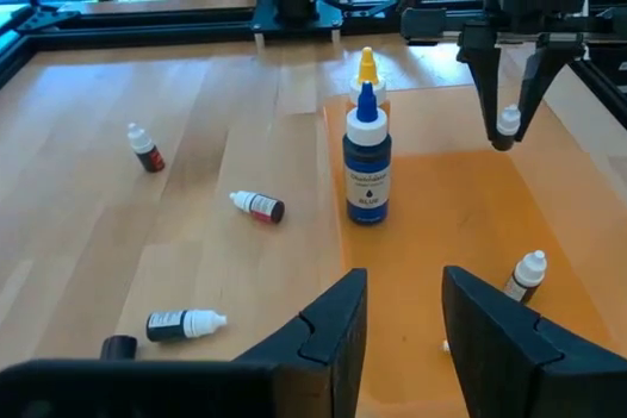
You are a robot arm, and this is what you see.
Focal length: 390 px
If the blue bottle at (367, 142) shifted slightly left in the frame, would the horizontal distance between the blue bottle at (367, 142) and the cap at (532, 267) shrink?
No
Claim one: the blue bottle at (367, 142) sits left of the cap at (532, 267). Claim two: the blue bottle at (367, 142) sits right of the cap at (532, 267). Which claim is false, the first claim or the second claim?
The second claim
